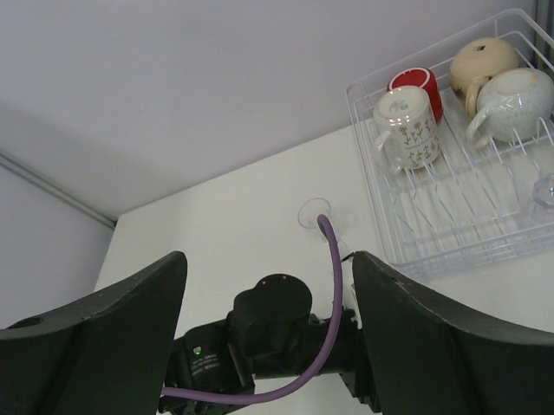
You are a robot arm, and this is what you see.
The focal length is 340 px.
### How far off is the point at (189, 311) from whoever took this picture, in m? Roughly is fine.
0.72 metres

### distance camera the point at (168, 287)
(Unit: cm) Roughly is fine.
12 centimetres

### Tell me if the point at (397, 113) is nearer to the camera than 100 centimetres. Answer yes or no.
yes

